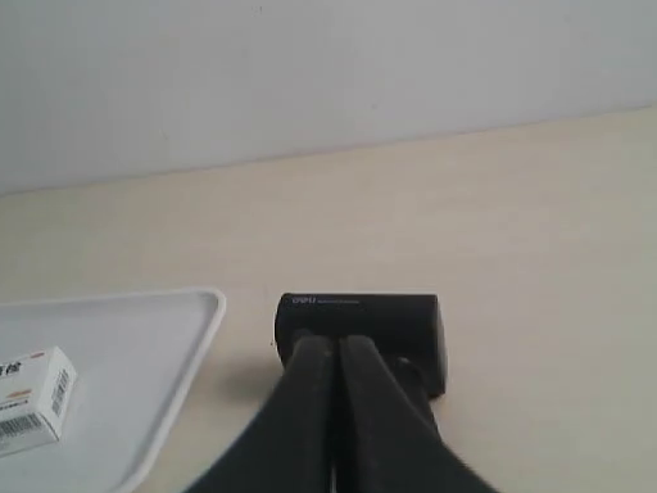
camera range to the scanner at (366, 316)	35.4 centimeters
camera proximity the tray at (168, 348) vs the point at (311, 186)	The tray at (168, 348)
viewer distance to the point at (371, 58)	62.7 centimeters
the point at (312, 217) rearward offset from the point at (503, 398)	21.8 centimeters
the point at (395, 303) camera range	35.0 centimeters
